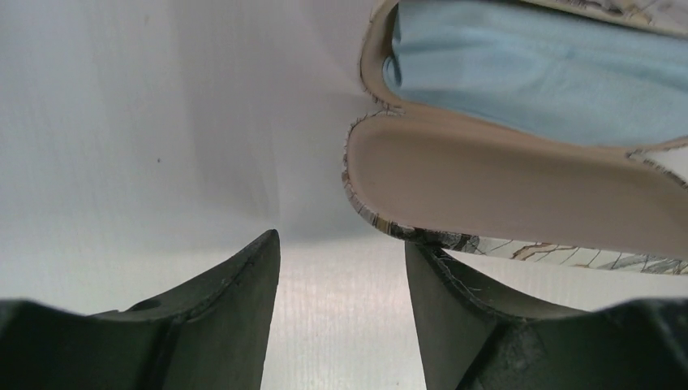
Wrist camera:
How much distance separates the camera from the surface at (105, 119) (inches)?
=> 5.6 in
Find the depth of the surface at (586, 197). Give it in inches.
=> 5.5 in
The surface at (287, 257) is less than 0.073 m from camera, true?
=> no
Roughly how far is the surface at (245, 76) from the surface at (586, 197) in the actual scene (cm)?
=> 14.6 cm
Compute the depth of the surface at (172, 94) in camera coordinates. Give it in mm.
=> 142 mm
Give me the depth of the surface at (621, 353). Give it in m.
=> 0.037 m
